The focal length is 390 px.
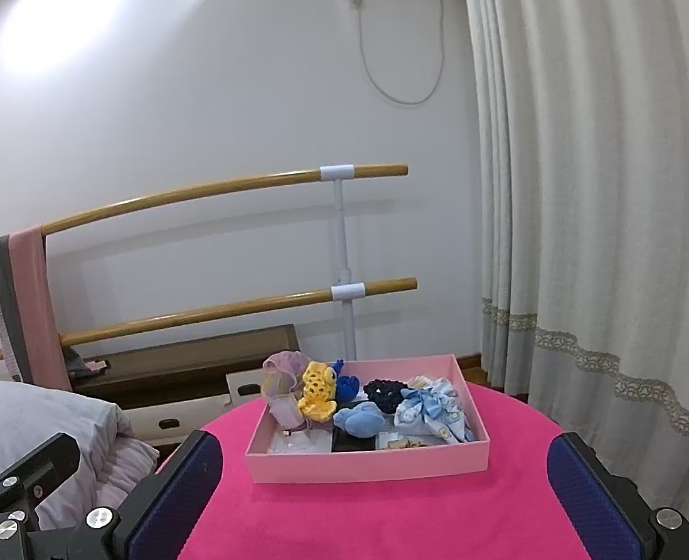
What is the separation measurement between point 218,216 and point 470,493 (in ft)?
5.139

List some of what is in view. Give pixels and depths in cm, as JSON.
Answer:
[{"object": "dark scrunchie", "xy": [384, 393], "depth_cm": 52.0}, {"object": "light blue plush", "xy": [359, 421], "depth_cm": 43.6}, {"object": "pink box", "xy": [368, 467], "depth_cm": 40.1}, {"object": "pale blue bow", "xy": [431, 407], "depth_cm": 43.7}]

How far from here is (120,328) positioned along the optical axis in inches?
54.22

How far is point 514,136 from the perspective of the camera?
1396 millimetres

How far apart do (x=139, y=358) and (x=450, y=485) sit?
161.4 centimetres

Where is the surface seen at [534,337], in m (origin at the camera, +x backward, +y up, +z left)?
(-1.559, -0.239, -0.836)

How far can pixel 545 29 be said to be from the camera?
1.089 metres

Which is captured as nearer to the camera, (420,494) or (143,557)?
(143,557)

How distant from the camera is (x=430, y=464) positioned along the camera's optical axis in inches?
15.60

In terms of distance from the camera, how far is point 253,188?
1.412 meters

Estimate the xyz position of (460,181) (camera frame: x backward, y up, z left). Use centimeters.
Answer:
(-186.8, 50.9, -57.3)

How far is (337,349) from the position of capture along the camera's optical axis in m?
1.922

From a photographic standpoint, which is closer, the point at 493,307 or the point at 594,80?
the point at 594,80

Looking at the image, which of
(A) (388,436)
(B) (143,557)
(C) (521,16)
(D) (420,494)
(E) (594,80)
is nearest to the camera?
(B) (143,557)

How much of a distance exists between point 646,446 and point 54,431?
5.394 feet

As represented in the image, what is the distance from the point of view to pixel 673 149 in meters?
0.732

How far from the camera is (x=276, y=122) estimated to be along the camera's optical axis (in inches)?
64.21

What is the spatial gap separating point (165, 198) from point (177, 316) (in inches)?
18.03
